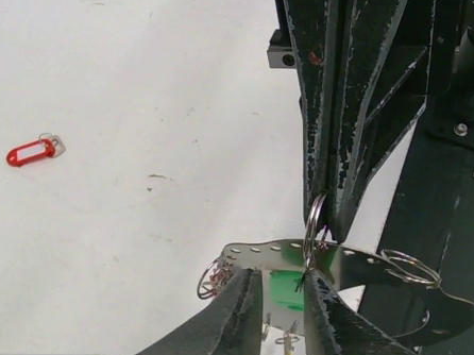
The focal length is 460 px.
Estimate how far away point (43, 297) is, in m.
0.417
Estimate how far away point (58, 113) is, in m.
0.502
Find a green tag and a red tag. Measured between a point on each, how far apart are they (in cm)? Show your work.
Green tag: pixel (282, 279), depth ≈ 15.7 cm
Red tag: pixel (37, 149), depth ≈ 47.6 cm
Offset across the image ≈ 27.5 cm
Depth offset = 47.6 - 15.7 = 31.9 cm
Total distance = sqrt(offset across the image^2 + depth offset^2) = sqrt(27.5^2 + 31.9^2) = 42.1 cm
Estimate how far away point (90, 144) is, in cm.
48.6
